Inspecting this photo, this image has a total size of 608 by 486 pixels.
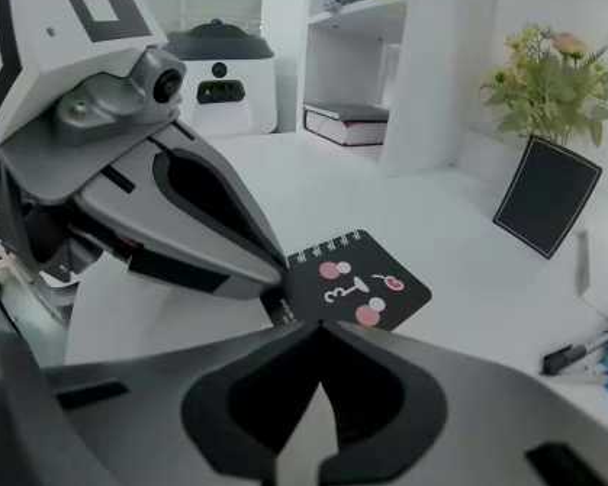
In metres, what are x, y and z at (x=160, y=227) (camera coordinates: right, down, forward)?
(-0.054, -0.005, 0.076)

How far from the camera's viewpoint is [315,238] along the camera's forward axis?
194 mm

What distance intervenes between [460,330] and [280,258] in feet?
0.422

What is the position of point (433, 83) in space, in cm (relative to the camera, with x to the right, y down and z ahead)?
(18.5, -22.7, 23.4)

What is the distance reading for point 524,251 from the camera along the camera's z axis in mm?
182

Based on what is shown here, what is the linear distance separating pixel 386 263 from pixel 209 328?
0.422 feet

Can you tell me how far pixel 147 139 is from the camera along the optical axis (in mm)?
87

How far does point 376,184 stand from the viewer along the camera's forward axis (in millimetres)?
285

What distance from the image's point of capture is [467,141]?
1.105 feet

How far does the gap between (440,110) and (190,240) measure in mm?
382

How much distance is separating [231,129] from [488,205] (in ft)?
2.664

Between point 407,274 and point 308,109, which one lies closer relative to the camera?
point 407,274

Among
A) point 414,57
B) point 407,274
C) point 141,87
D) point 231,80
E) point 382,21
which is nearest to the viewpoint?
point 141,87

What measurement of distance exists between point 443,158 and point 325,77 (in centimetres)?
31.5

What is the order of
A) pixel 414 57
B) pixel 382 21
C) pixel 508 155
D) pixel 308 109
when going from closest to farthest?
1. pixel 414 57
2. pixel 382 21
3. pixel 508 155
4. pixel 308 109

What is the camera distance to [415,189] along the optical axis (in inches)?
11.11

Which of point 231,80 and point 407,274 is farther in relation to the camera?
point 231,80

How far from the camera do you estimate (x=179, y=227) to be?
0.083m

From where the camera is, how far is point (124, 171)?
0.233ft

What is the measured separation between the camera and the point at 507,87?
19.6 cm

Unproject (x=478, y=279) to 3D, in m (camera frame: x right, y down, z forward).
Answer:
(0.150, 0.036, 0.158)

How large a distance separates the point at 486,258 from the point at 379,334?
0.169m

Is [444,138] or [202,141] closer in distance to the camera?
[202,141]
